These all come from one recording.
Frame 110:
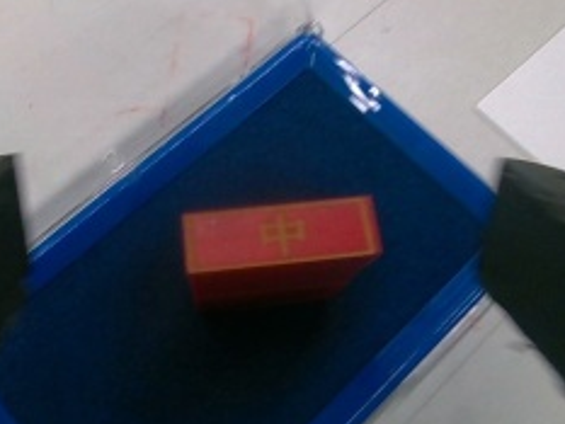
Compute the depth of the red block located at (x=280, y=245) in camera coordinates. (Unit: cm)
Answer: 9.0 cm
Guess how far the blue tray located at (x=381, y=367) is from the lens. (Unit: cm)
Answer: 12.4 cm
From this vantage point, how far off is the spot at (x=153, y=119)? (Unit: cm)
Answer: 15.5 cm
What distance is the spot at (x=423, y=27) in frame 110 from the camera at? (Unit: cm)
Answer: 17.7 cm
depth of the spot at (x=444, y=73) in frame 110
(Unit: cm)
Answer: 17.1 cm
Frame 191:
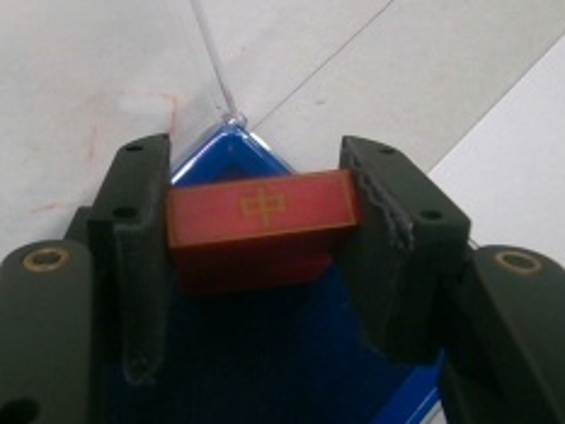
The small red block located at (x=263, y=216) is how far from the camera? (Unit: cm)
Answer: 9.9 cm
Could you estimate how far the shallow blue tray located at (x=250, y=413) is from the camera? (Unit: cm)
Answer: 11.7 cm
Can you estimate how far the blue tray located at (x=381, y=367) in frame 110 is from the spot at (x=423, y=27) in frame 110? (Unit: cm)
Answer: 11.1 cm
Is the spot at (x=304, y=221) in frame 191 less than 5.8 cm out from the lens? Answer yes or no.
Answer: no
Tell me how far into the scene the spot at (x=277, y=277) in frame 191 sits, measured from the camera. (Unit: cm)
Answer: 12.4 cm
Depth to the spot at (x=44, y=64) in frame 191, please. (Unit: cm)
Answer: 15.3 cm
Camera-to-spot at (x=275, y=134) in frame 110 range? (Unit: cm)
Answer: 14.3 cm
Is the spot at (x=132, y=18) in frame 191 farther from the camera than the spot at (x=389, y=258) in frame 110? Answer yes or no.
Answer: yes
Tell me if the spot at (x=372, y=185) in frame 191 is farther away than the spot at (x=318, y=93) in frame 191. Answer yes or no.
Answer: no
